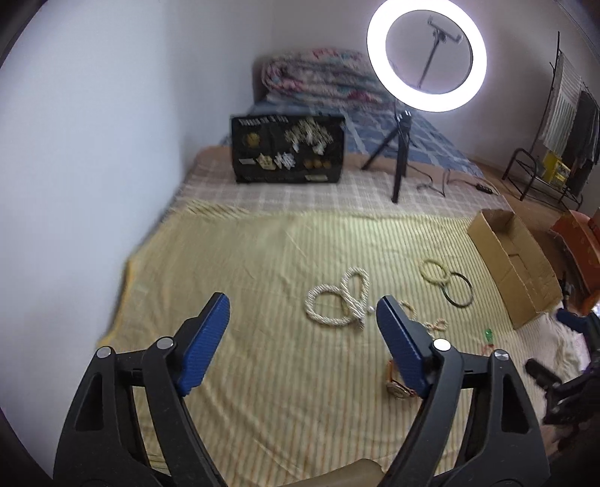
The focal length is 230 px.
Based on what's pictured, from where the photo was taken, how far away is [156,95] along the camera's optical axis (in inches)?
12.12

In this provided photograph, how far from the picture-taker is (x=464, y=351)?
0.244 m

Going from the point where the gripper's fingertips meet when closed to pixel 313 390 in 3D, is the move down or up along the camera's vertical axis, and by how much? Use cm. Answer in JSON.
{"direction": "down", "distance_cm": 14.2}

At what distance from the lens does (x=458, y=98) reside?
33.4cm

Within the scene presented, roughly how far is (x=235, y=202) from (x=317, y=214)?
0.162 metres

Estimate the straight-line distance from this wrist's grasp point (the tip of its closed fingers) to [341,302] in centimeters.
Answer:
19.2

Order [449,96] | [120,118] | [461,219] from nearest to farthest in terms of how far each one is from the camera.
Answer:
1. [120,118]
2. [449,96]
3. [461,219]

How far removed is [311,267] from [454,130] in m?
1.957

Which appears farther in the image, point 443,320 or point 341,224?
point 341,224

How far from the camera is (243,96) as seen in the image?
0.847 m

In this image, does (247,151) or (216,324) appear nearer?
(216,324)

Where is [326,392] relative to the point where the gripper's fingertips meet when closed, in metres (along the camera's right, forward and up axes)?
(0.029, 0.091, -0.145)

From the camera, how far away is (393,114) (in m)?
1.110

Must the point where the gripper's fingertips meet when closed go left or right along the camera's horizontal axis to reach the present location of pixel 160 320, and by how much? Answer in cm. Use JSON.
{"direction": "left", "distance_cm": 19.1}

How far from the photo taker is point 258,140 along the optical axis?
0.435m

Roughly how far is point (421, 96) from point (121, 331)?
2.162ft

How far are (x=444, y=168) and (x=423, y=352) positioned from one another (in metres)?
0.813

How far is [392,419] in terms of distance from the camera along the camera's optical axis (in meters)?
0.192

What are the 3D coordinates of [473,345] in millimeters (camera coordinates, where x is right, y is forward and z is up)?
(262, 249, -166)

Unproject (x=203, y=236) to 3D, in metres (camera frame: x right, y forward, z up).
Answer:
(-0.162, 0.364, -0.001)

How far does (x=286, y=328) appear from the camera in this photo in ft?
0.899

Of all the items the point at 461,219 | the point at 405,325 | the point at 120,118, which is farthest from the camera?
the point at 461,219

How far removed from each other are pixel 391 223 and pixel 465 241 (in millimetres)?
180

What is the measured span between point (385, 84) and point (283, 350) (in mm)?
477

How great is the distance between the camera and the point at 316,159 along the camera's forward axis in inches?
18.41

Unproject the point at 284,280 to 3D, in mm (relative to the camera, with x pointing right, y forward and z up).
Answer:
(-24, 322, -62)

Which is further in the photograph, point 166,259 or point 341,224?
point 341,224
